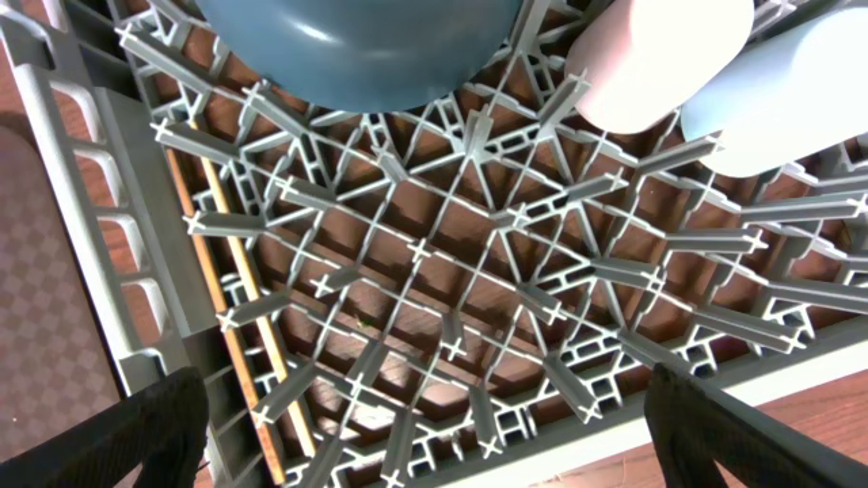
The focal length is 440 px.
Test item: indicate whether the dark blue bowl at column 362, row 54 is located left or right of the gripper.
left

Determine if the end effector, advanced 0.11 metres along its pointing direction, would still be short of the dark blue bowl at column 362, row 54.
yes

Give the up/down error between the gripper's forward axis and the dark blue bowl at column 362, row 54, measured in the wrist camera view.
up 0.065 metres

